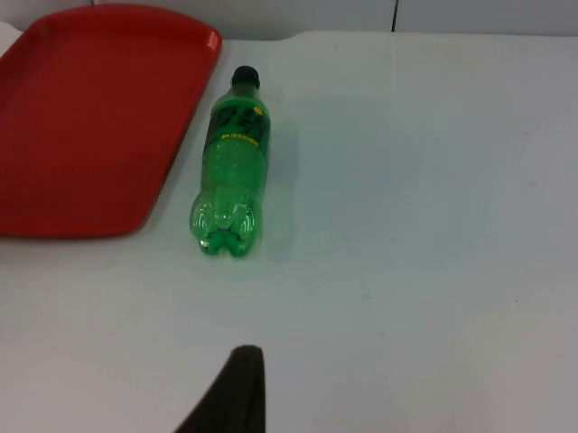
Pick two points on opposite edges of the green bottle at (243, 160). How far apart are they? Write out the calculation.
Actual size: about 5.9 cm
Edges: (203, 157), (266, 163)
Apparent size = sqrt((266 - 203)^2 + (163 - 157)^2) = 63 px
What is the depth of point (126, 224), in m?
0.506
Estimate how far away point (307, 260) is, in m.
0.486
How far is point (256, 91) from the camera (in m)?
0.581
